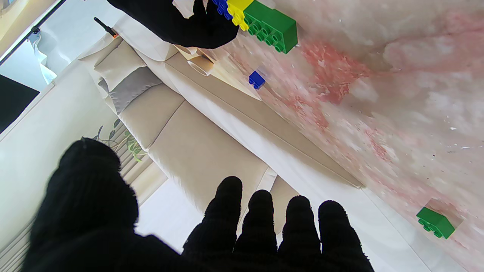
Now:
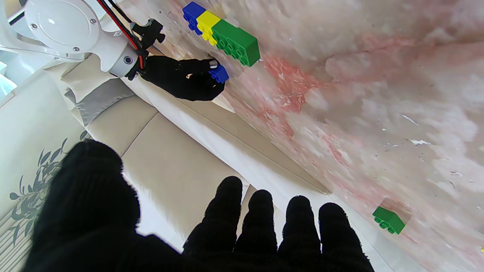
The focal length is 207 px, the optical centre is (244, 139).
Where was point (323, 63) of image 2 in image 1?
[381, 49]
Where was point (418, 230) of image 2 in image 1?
[472, 236]
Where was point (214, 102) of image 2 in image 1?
[240, 89]
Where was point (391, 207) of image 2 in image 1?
[440, 210]
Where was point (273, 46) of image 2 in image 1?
[316, 29]
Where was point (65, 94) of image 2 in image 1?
[99, 83]
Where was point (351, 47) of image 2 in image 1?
[428, 28]
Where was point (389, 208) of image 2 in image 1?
[437, 210]
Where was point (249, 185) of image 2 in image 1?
[277, 175]
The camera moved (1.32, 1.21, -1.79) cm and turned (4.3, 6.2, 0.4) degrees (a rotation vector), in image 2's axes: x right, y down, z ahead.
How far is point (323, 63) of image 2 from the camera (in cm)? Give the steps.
Same point in image 1: (381, 49)
Lens distortion: small
Without the rotation = (381, 49) rotated by (-4.3, -6.2, -0.4) degrees = (347, 71)
Disparity in x = 347 − 323 = 24 px
Pixels from centre = 347 − 244 = 103 px
Depth = (focal length × move right − pixels from centre × move ahead) / disparity = (207 × 1.32 − 103 × (-1.79)) / 24 = (273.24 − (-184.37)) / 24 = 457.61 / 24 = 19.1 cm
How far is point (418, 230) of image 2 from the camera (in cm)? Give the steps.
Same point in image 1: (472, 236)
Lens distortion: too large to triangulate
Depth ≈ 31.1 cm
